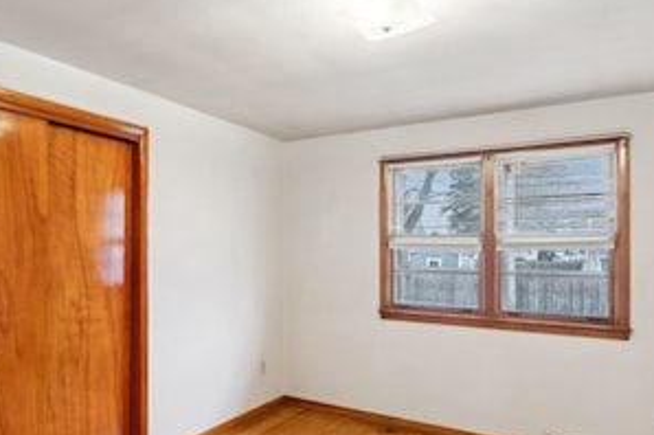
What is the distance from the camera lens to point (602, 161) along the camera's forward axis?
3723 millimetres

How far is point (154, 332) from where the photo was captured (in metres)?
3.24

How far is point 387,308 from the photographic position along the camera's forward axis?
4.27 metres

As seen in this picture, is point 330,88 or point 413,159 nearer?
point 330,88

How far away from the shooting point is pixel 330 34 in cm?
251

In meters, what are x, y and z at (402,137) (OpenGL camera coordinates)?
(0.56, 0.60, -4.34)

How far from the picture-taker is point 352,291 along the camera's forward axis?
4.41 metres

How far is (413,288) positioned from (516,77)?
1.74 metres

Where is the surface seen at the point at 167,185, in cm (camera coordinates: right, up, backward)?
(-108, 20, -344)

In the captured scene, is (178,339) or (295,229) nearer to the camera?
(178,339)

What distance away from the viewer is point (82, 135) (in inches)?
114

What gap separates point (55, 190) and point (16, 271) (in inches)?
19.3

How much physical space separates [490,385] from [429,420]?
0.56 meters

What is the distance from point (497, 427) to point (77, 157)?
3.32m

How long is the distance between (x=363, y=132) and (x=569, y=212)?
65.1 inches

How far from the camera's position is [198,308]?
3.64 meters

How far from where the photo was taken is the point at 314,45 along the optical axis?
2630mm

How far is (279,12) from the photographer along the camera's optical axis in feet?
7.43

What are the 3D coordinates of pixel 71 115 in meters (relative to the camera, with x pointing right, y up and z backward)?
(-1.39, 0.54, -2.76)

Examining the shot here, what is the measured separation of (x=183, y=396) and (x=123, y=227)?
4.10ft

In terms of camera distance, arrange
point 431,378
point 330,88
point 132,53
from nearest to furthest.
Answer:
point 132,53
point 330,88
point 431,378

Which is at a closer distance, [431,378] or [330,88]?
[330,88]

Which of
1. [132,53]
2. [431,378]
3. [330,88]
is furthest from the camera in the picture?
[431,378]
